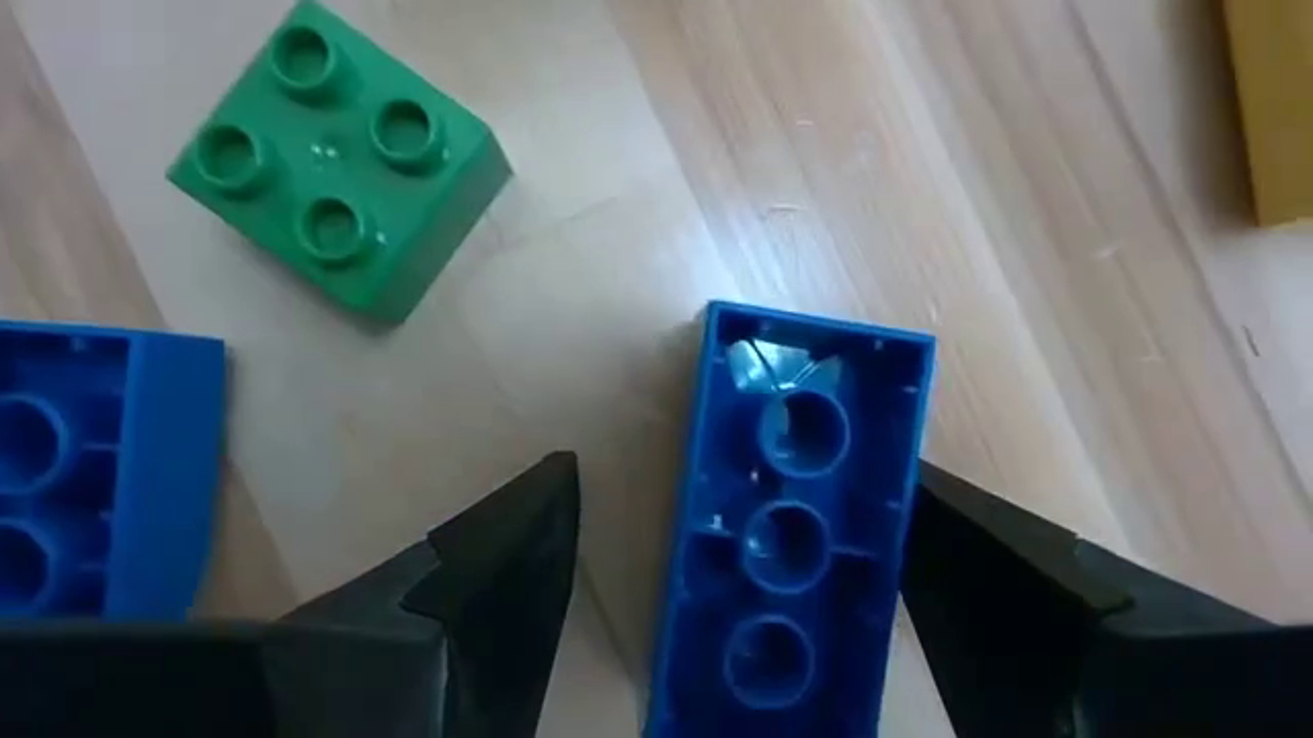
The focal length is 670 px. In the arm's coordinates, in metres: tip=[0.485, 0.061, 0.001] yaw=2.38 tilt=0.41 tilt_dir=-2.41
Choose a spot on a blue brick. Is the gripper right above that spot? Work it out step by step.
Blue brick: at (790, 513)
Spot straight below the gripper: (730, 485)
Gap right in the picture ≈ 0.004 m
Gap up in the picture ≈ -0.002 m
Picture right, in the arm's axes = (cos(yaw), sin(yaw)) = (cos(2.38), sin(2.38)) = (-0.724, 0.690)
Picture up, in the arm's axes = (-sin(yaw), cos(yaw)) = (-0.690, -0.724)
Move = gap right · picture right + gap up · picture up = 0.004 · (-0.724, 0.690) + (-0.002) · (-0.690, -0.724) = (-0.002, 0.004) m
Target = tip + move = (0.485, 0.061) + (-0.002, 0.004) = (0.483, 0.065) m
Length of the move = √((-0.002)² + 0.004²) = 0.004 m
Lined up (within 0.02 m)? 0.004 < 0.02, so yes
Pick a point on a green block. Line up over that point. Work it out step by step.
Green block: at (339, 160)
Spot straight below the gripper: (730, 485)
Gap right in the picture ≈ -0.054 m
Gap up in the picture ≈ 0.044 m
Picture right, in the arm's axes = (cos(yaw), sin(yaw)) = (cos(2.38), sin(2.38)) = (-0.724, 0.690)
Picture up, in the arm's axes = (-sin(yaw), cos(yaw)) = (-0.690, -0.724)
Move = gap right · picture right + gap up · picture up = -0.054 · (-0.724, 0.690) + 0.044 · (-0.690, -0.724) = (0.009, -0.069) m
Target = tip + move = (0.485, 0.061) + (0.009, -0.069) = (0.494, -0.008) m
Length of the move = √(0.009² + (-0.069)²) = 0.070 m
Already lined up (within 0.02 m)? 0.070 ≥ 0.02, so no
